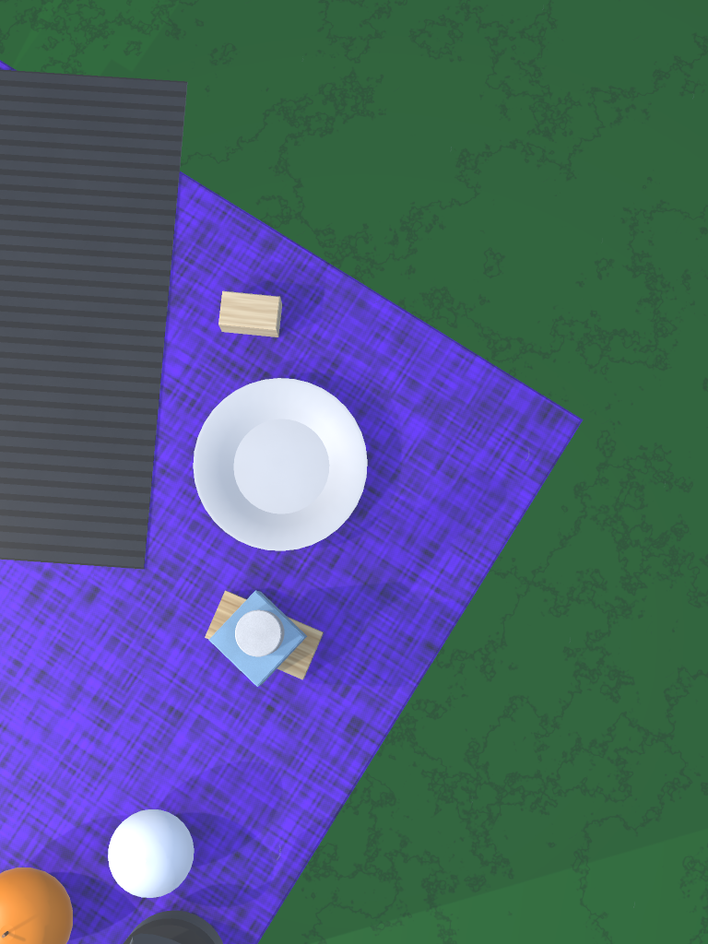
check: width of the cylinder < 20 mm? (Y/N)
N.
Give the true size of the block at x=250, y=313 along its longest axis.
It comes to about 50 mm.
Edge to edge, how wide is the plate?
Best guess: 143 mm.
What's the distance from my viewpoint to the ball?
That's 939 mm.
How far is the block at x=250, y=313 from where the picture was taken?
Maybe 1028 mm.
